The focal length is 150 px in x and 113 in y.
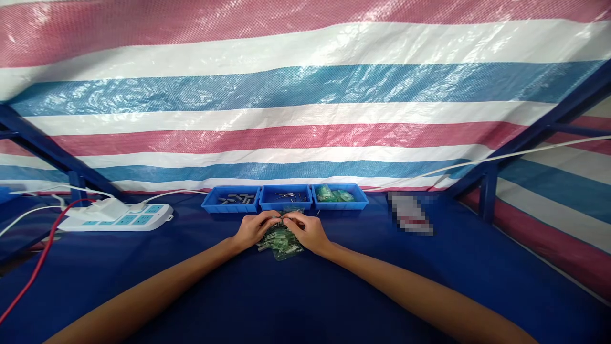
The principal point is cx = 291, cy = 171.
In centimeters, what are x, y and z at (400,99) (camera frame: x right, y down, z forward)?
(22.2, -19.4, 30.3)

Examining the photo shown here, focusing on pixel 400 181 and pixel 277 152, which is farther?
pixel 400 181

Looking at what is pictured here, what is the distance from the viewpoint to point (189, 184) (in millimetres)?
490

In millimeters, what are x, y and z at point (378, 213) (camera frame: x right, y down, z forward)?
(321, 205, 548)

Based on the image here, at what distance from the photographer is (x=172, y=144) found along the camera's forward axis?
379 millimetres

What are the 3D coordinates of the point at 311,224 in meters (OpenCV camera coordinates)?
(0.043, 0.144, 0.308)

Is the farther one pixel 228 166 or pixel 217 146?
pixel 228 166

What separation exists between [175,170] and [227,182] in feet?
0.479

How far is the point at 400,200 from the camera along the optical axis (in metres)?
0.471

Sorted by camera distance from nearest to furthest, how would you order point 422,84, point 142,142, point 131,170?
point 422,84 → point 142,142 → point 131,170

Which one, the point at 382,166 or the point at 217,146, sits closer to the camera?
the point at 217,146

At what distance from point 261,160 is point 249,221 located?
0.681 feet

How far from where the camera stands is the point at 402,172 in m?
0.437

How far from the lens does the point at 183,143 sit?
36.7 centimetres

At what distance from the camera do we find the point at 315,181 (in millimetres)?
461

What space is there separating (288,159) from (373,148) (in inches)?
8.79

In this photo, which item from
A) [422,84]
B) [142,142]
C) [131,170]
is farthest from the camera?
[131,170]

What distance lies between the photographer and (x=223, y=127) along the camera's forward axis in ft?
1.077

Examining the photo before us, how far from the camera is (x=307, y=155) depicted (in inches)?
15.59

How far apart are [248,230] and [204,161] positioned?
260mm

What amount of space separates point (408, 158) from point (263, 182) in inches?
16.36

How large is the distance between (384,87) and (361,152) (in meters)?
0.180

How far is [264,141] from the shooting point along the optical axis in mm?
367
